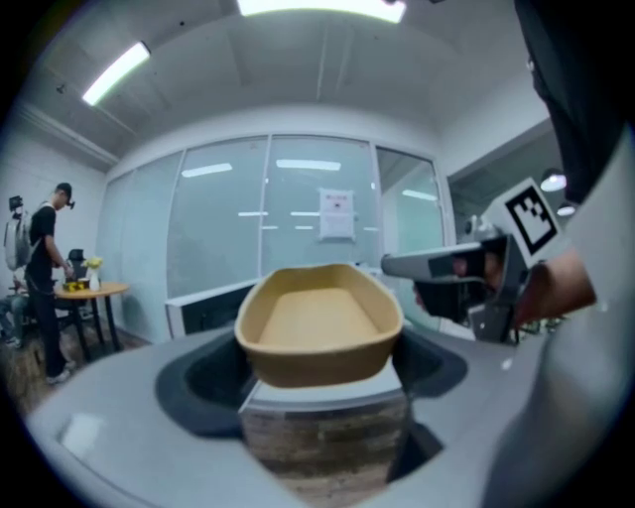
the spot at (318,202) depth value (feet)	4
